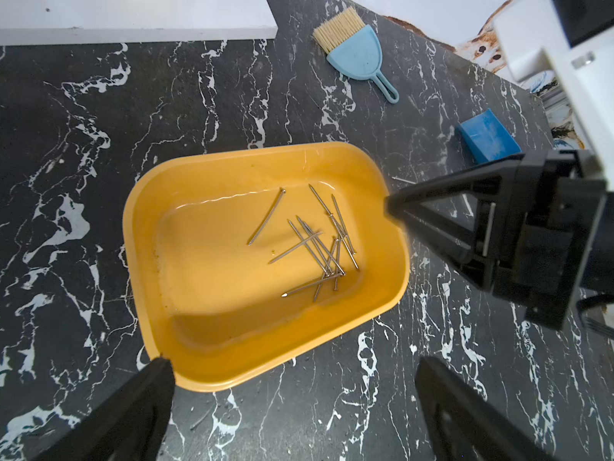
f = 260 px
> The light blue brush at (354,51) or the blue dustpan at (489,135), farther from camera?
My answer is the blue dustpan.
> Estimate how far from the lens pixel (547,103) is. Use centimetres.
The depth is 66 centimetres.
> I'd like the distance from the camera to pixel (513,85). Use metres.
It's roughly 0.61 metres from the lens.
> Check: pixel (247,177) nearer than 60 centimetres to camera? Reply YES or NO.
YES
